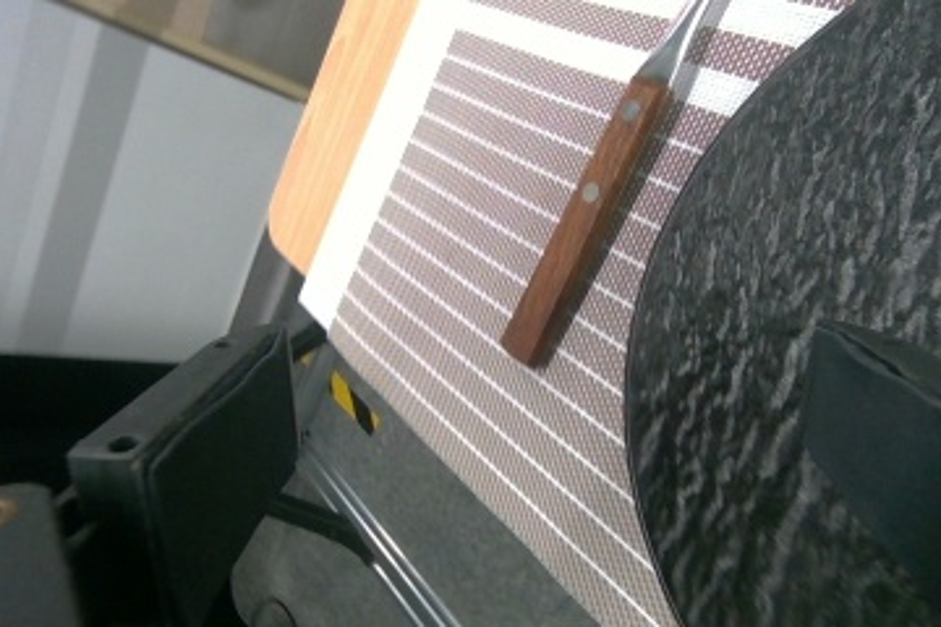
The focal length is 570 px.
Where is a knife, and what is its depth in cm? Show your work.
Location: (539, 317)
Edge pixels: (585, 167), (625, 187)
Size in the image = √((625 − 585)² + (187 − 167)²) = 45 px
Physical size ≈ 1.4 cm
Distance from the camera = focal length × physical size ÷ size in the image = 570 × 1.4 ÷ 45 = 17.7 cm
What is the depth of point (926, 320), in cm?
12.4
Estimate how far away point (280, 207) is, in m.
0.353
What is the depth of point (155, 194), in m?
1.128
